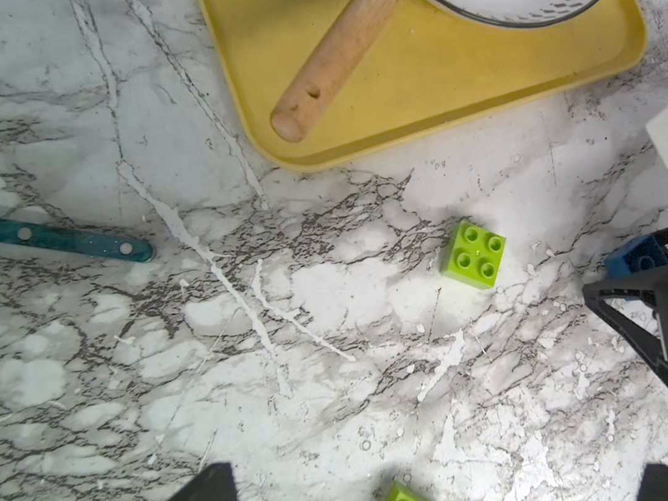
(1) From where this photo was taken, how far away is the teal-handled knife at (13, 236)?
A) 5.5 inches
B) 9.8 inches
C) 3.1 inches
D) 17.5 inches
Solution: B) 9.8 inches
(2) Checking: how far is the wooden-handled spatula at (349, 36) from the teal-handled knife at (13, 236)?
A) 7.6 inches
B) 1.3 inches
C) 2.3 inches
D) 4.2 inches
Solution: A) 7.6 inches
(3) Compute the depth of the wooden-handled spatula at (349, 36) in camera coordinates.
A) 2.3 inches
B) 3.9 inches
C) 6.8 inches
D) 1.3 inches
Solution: C) 6.8 inches
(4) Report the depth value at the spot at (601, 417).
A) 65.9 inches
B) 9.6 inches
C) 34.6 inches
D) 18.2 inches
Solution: B) 9.6 inches
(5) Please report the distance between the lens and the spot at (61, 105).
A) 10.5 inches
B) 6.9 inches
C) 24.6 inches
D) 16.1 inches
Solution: A) 10.5 inches
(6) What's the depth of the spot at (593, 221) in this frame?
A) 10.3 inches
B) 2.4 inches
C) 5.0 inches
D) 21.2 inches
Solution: A) 10.3 inches
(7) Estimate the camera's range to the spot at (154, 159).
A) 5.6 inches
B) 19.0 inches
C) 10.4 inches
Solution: C) 10.4 inches
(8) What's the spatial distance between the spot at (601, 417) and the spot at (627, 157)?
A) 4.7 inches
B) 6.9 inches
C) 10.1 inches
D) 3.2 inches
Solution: B) 6.9 inches
